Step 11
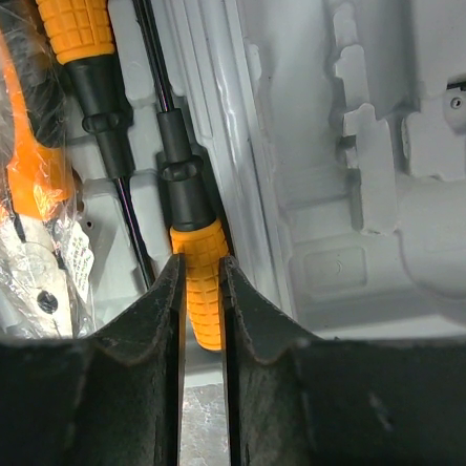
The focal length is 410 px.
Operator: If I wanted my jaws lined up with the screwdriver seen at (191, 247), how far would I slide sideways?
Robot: Left: 0.4 centimeters
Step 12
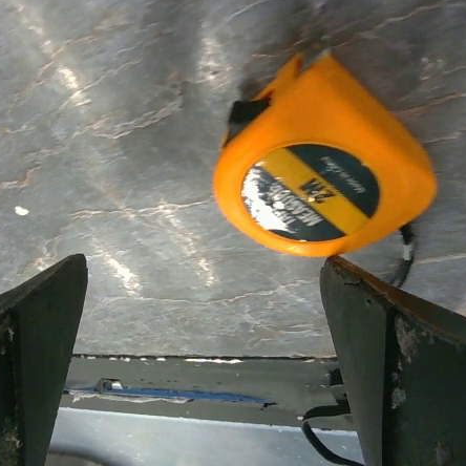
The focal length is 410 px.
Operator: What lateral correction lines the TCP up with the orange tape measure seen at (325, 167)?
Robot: Right: 3.5 centimeters
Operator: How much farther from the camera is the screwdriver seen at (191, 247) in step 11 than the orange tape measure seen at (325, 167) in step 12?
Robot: 3.6 centimeters
